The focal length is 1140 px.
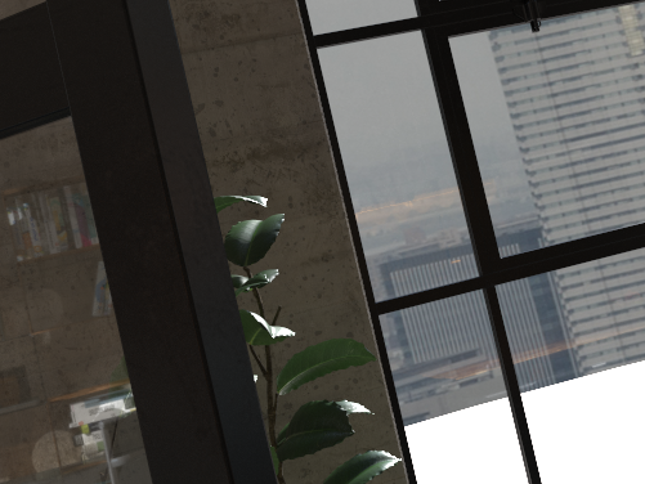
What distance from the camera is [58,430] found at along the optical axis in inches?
22.0

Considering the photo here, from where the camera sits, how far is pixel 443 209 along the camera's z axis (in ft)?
8.69

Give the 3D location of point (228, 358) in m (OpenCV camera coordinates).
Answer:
(-0.04, 0.05, 0.51)

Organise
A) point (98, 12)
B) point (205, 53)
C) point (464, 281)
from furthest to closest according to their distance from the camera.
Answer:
point (464, 281) > point (205, 53) > point (98, 12)

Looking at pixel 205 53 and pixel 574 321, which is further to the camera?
pixel 574 321

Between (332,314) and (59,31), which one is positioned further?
(332,314)

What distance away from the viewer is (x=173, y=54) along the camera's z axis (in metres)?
0.52

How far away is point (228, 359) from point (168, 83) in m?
0.13

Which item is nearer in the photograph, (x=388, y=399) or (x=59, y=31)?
(x=59, y=31)

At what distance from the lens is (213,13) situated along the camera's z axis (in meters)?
2.47

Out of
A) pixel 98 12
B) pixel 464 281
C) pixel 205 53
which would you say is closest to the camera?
pixel 98 12

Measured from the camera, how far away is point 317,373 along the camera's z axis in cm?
193

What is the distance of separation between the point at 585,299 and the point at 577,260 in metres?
0.09

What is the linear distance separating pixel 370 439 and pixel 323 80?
803 millimetres

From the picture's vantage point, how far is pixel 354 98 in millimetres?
2613

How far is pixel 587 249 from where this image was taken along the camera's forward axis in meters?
2.72

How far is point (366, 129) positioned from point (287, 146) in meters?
0.22

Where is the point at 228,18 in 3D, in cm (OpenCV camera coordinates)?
(-21, -49, 248)

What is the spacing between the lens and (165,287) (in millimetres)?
501

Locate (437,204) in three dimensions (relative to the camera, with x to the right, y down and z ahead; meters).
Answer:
(0.27, -0.09, 2.65)

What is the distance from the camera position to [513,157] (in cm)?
270

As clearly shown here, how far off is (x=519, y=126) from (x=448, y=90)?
20 cm

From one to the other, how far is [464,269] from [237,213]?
56cm
